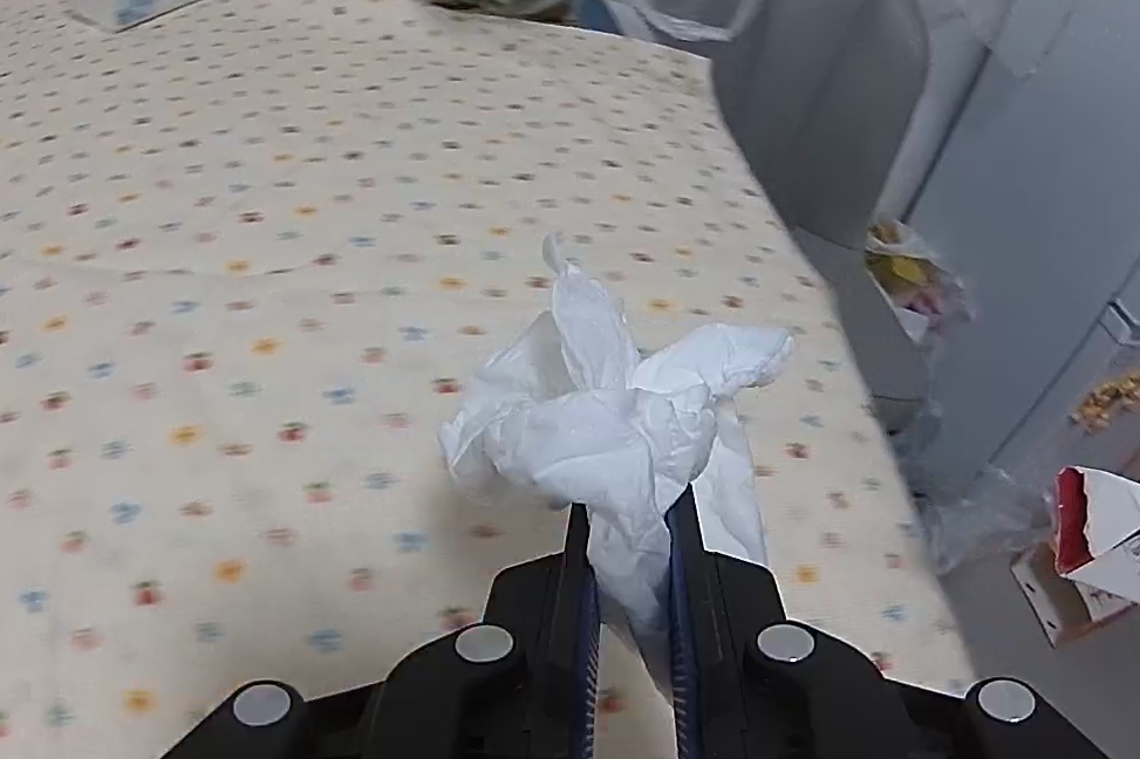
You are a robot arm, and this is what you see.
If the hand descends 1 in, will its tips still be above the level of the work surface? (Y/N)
Y
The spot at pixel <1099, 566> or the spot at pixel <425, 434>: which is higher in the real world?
The spot at pixel <1099, 566>
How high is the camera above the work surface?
7 in
